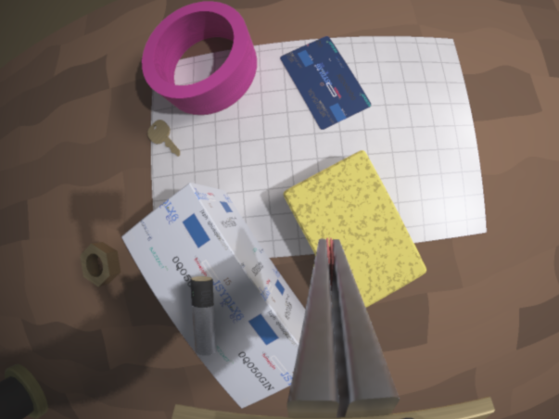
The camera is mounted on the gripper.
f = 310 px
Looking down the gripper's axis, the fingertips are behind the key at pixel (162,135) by 14.5 centimeters.
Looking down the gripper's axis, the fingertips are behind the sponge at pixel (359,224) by 7.1 centimeters.
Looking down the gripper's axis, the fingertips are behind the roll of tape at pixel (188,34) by 18.4 centimeters.
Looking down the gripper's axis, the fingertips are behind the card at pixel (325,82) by 17.0 centimeters.
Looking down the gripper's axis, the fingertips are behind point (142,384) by 0.7 centimeters.
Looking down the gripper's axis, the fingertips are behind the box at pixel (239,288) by 1.3 centimeters.
